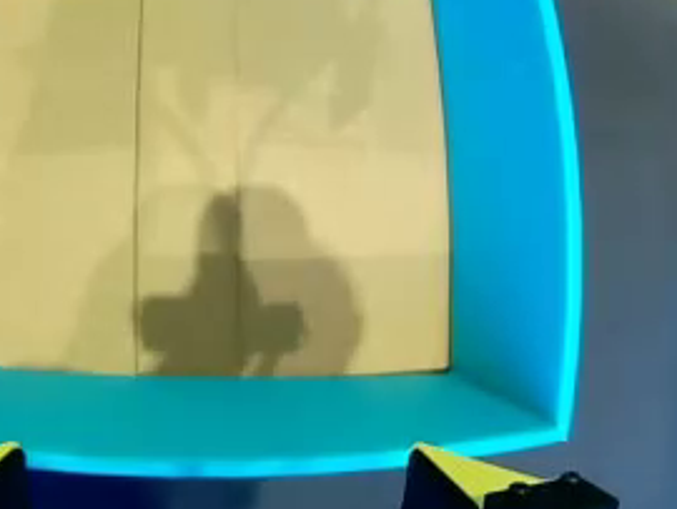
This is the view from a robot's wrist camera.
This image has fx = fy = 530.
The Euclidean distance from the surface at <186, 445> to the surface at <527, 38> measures 258 millimetres.
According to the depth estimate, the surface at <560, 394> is 235 millimetres from the camera.
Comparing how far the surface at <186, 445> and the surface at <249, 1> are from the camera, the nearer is the surface at <186, 445>.
